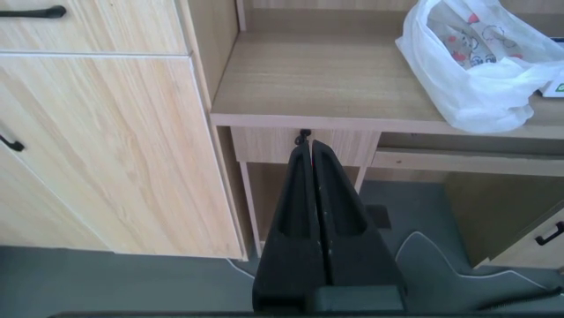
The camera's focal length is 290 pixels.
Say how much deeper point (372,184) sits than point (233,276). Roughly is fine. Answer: 0.24 m
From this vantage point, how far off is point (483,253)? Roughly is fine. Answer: 0.89 m
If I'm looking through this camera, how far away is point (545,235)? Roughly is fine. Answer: 0.73 m
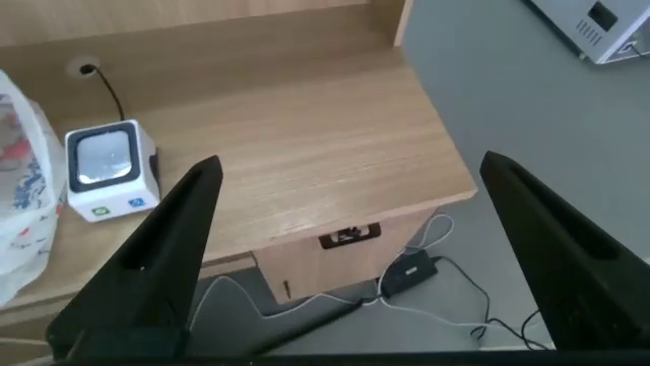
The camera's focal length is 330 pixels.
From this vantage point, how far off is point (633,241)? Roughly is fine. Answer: 1.31 m
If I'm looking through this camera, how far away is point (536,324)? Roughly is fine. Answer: 1.12 m
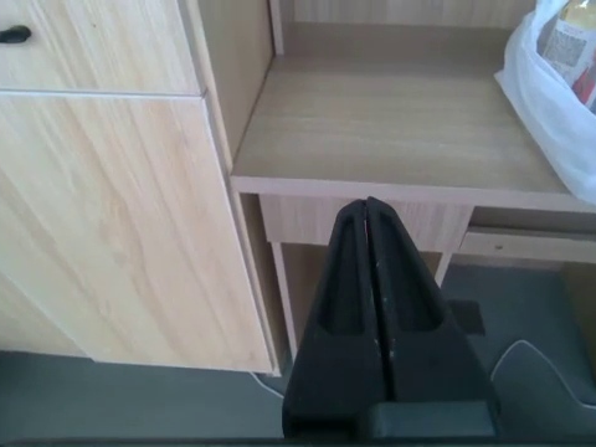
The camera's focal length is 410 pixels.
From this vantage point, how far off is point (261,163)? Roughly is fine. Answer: 0.50 m
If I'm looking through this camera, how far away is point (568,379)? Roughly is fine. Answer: 0.90 m
